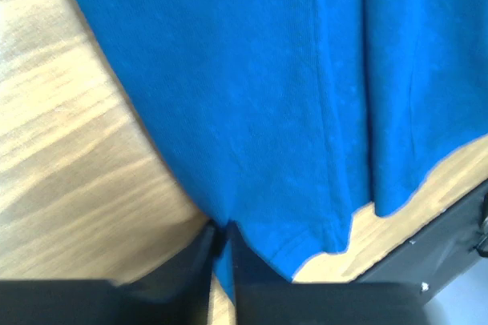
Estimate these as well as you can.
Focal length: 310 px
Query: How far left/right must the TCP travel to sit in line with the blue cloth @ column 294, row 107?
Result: Estimate: 3 cm to the right.
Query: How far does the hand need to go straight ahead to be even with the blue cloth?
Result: That'd be 3 cm.
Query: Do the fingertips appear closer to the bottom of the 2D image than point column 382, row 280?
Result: No.
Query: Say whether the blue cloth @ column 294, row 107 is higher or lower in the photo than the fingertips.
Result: In the photo, the blue cloth @ column 294, row 107 appears higher than the fingertips.
